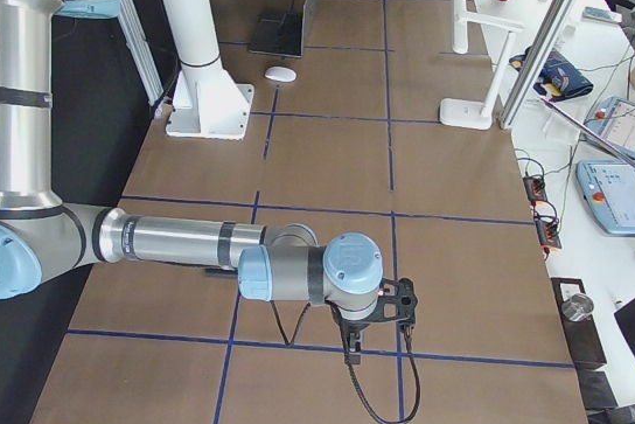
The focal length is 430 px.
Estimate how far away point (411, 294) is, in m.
0.678
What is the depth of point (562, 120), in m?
1.595
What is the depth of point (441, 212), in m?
1.245
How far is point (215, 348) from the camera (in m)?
1.016
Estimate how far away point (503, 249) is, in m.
1.172
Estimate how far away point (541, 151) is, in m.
1.533
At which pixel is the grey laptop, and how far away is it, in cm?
(280, 34), 173.8 cm
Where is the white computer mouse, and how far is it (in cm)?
(279, 74), 157.1 cm
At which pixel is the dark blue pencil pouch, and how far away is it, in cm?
(559, 77), 171.6 cm
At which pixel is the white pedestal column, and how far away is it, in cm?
(208, 102), 138.1 cm
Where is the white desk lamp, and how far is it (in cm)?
(456, 112), 145.2 cm
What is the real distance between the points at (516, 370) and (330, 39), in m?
1.374
